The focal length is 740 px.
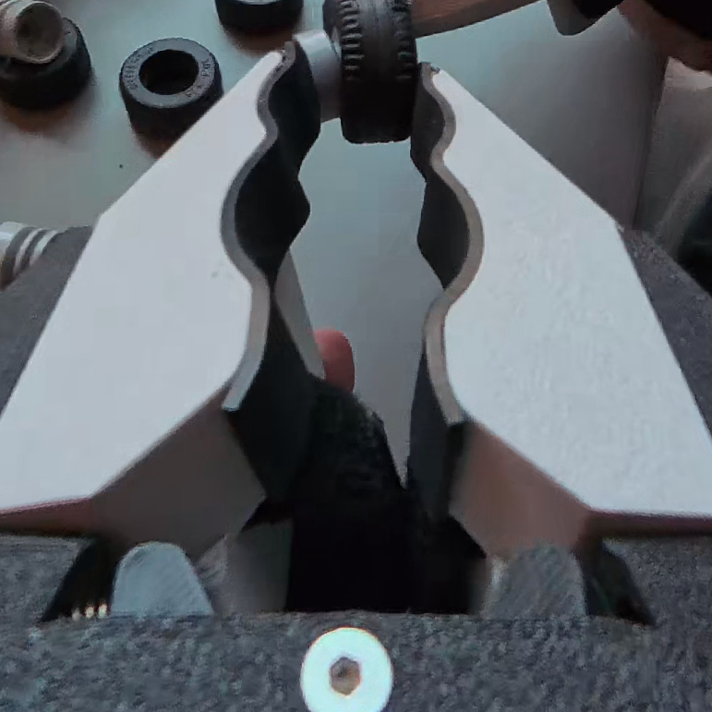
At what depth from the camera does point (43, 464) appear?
0.072 metres

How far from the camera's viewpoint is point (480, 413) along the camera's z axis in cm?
7.5

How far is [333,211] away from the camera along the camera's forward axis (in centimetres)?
21.0

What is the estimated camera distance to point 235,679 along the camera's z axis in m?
0.057

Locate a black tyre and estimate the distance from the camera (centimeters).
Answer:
(375, 71), 12.5 centimeters

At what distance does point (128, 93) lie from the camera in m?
0.202

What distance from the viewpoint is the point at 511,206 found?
0.097 metres

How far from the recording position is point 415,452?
17.4 cm

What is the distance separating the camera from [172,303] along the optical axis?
0.086 meters

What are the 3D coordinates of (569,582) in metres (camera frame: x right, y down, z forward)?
(0.017, 0.016, 0.065)
